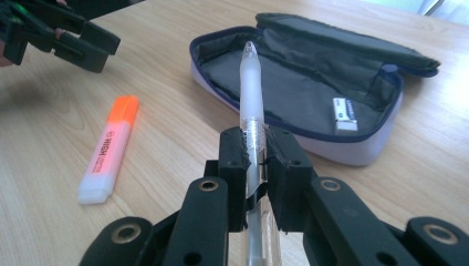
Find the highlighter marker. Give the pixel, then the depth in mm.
column 106, row 150, 211 mm

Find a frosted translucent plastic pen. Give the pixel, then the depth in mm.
column 251, row 105, 100 mm

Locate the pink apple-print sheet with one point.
The camera can't see the pink apple-print sheet from here.

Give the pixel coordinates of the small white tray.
I can't find the small white tray in this picture.

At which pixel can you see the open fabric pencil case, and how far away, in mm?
column 310, row 93, 260 mm

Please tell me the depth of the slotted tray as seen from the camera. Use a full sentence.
I can't tell, because I don't see any slotted tray.

